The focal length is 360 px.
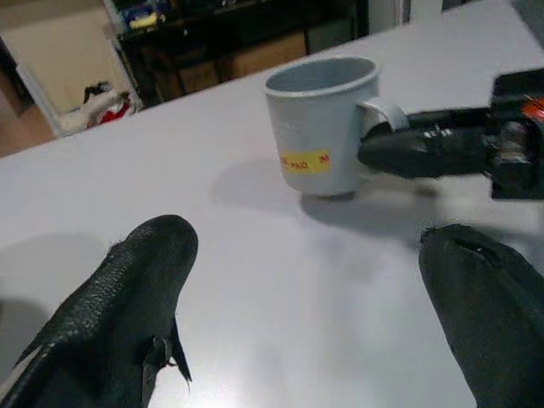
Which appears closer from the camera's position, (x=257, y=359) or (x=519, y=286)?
(x=519, y=286)

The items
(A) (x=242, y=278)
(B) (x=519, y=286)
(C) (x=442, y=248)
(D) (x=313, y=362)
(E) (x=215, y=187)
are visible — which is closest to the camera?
(B) (x=519, y=286)

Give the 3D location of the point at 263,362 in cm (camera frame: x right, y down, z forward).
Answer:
(-0.5, 9.4, 21.3)

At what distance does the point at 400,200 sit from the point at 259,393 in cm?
18.5

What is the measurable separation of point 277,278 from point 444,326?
178 millimetres

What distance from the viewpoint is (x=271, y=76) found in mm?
298

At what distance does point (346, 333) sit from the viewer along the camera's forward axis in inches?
8.48

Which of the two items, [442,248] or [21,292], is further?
[21,292]

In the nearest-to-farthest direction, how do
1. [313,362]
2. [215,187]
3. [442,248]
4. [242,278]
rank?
[442,248], [313,362], [242,278], [215,187]

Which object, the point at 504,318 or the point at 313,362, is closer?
the point at 504,318

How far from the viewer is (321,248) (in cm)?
27.6

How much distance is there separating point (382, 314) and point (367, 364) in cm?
3.4

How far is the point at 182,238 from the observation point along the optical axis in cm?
9.4

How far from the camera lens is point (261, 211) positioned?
0.33 meters

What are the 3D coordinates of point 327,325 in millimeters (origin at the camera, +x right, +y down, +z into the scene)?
(35, 76, 223)

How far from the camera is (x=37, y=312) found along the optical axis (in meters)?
0.29

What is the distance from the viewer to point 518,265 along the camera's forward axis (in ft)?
0.23

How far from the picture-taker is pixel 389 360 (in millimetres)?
197

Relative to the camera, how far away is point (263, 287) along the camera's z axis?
0.26 m

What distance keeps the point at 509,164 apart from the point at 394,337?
112 mm

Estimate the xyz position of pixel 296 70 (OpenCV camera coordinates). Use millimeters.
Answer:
(21, -115, 309)

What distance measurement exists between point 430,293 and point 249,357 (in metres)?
0.15

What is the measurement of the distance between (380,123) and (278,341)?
6.37 inches
